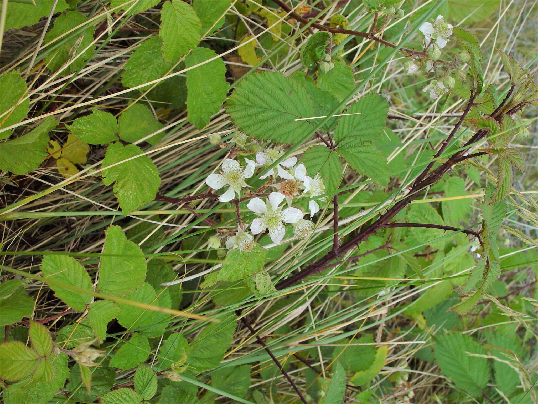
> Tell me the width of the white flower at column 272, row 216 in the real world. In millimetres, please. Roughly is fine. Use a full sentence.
The width across the white flower at column 272, row 216 works out to 29 millimeters.
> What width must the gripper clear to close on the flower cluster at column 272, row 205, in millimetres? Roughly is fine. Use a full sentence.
The real width of the flower cluster at column 272, row 205 is roughly 58 millimeters.
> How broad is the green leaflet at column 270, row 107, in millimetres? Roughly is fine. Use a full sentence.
Edge to edge, the green leaflet at column 270, row 107 spans 41 millimeters.
